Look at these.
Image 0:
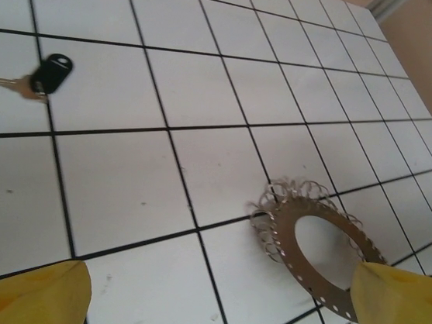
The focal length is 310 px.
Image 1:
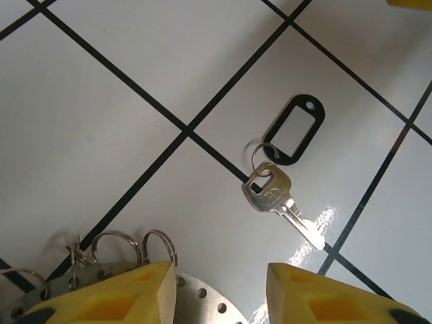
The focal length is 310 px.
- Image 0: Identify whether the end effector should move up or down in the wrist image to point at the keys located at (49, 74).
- up
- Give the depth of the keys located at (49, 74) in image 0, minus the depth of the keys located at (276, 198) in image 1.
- 98 millimetres
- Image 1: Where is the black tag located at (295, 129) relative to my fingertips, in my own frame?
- right 43 millimetres / up 14 millimetres / forward 95 millimetres
